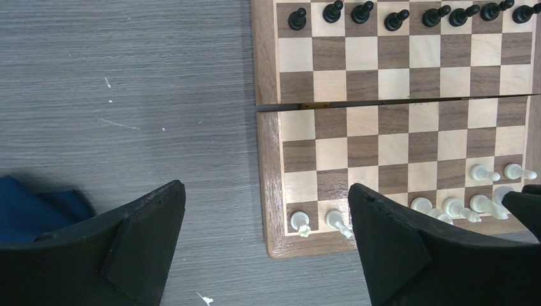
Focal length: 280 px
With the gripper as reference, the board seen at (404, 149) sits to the right.
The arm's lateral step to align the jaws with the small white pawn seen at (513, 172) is 24.5 cm to the right.
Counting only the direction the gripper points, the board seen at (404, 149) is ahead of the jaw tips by 9.2 cm.
